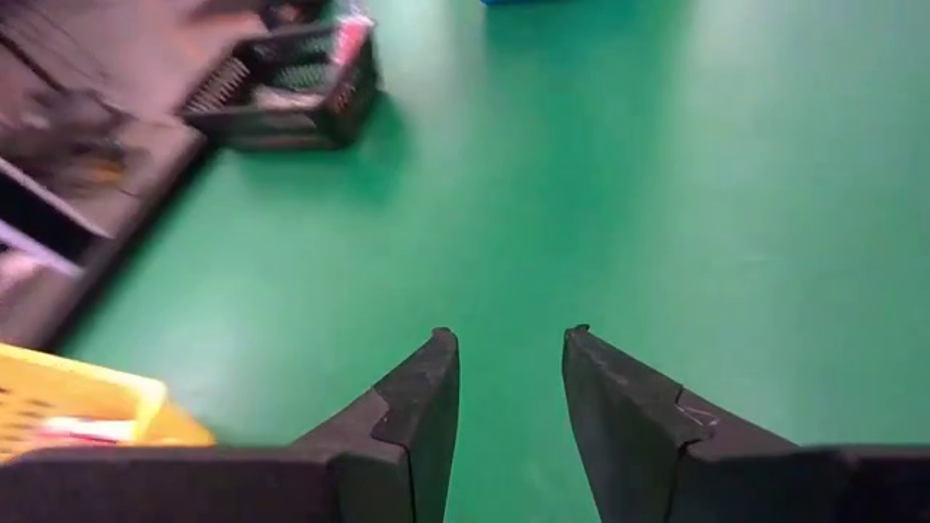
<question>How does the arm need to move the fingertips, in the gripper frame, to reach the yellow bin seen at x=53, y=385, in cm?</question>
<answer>left: 24.1 cm, then down: 9.5 cm, then forward: 12.2 cm</answer>
